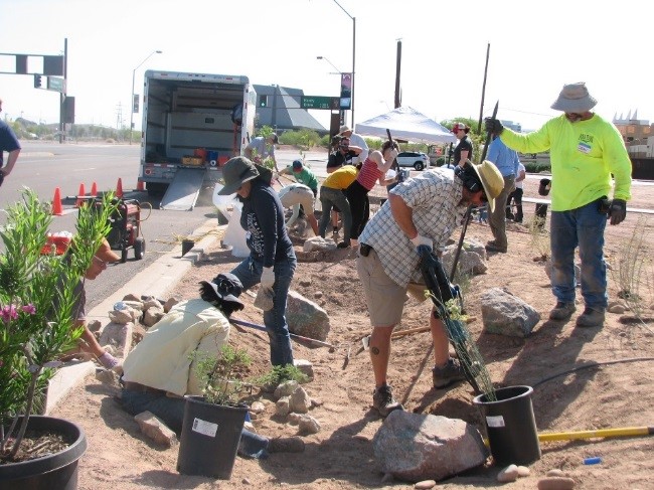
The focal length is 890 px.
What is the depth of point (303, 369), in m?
7.277
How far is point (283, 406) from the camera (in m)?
6.309
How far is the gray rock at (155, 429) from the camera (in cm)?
518.8
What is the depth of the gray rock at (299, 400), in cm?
639.1
